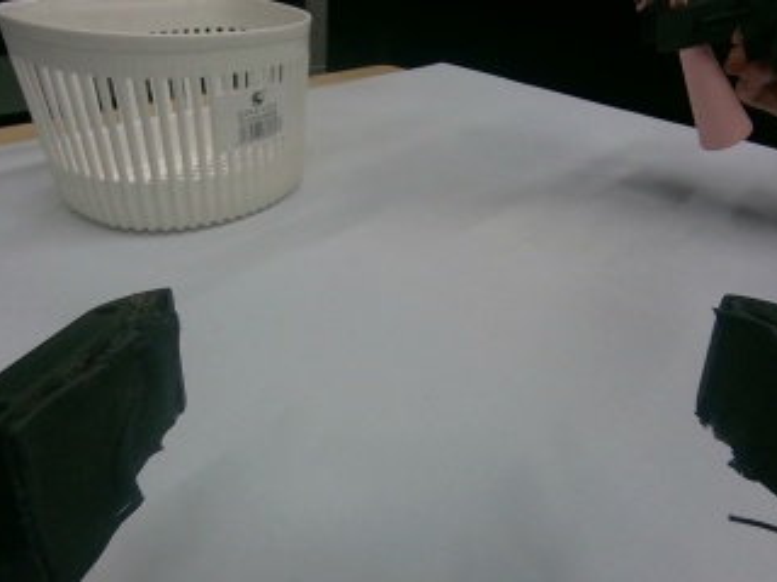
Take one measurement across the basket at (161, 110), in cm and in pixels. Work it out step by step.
Physical size ≈ 13.8 cm
Opposite edges: (32, 116), (304, 116)
Apparent size = 304 - 32 = 272 px
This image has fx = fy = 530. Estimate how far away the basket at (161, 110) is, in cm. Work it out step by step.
Depth = focal length * physical size / apparent size = 530 * 13.8 / 272 = 26.9 cm
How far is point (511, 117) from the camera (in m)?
0.536
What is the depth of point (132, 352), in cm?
7.3
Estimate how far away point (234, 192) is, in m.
0.294
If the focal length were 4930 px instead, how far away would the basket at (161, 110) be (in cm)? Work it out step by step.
Depth = focal length * physical size / apparent size = 4930 * 13.8 / 272 = 250.1 cm
